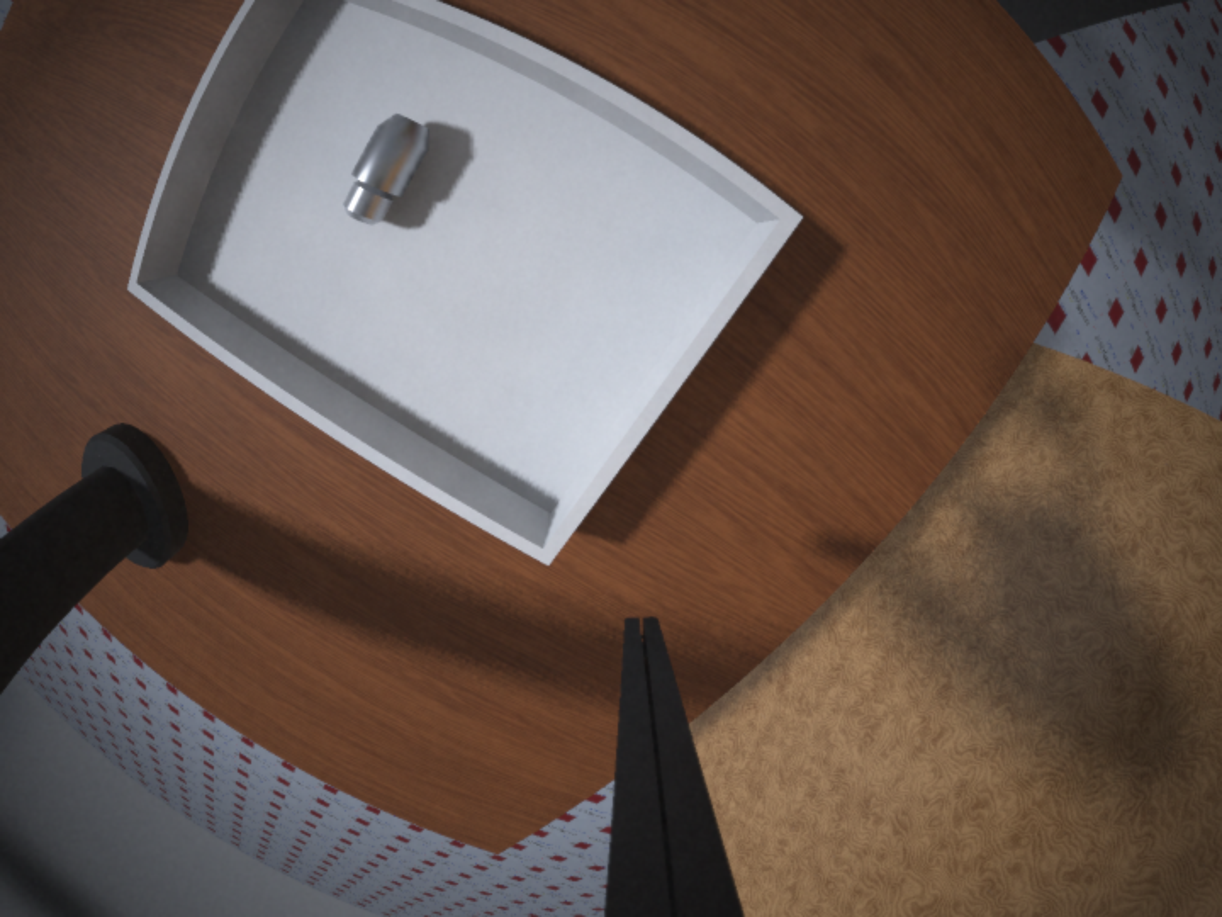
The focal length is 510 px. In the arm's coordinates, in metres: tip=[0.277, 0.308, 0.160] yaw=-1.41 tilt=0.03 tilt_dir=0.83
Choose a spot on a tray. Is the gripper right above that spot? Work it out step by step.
Tray: at (470, 274)
Spot straight below the gripper: (630, 489)
Error right in the image: about -0.060 m
Error up in the image: about 0.091 m
Image right, in the arm's axes = (cos(yaw), sin(yaw)) = (cos(-1.41), sin(-1.41)) = (0.160, -0.987)
Image up, in the arm's axes = (-sin(yaw), cos(yaw)) = (0.987, 0.160)
Move = error right * image right + error up * image up = -0.060 * (0.160, -0.987) + 0.091 * (0.987, 0.160) = (0.080, 0.074) m
New position = tip + move = (0.277, 0.308) + (0.080, 0.074) = (0.357, 0.382) m
Length of the move = sqrt(0.080^2 + 0.074^2) = 0.109 m
Lined up (within 0.02 m)? 0.109 >= 0.02, so no
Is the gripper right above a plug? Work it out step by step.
Plug: at (386, 167)
Spot straight below the gripper: (630, 489)
Error right in the image: about -0.084 m
Error up in the image: about 0.132 m
Image right, in the arm's axes = (cos(yaw), sin(yaw)) = (cos(-1.41), sin(-1.41)) = (0.160, -0.987)
Image up, in the arm's axes = (-sin(yaw), cos(yaw)) = (0.987, 0.160)
Move = error right * image right + error up * image up = -0.084 * (0.160, -0.987) + 0.132 * (0.987, 0.160) = (0.117, 0.104) m
New position = tip + move = (0.277, 0.308) + (0.117, 0.104) = (0.394, 0.412) m
Length of the move = sqrt(0.117^2 + 0.104^2) = 0.157 m
Lined up (within 0.02 m)? 0.157 >= 0.02, so no
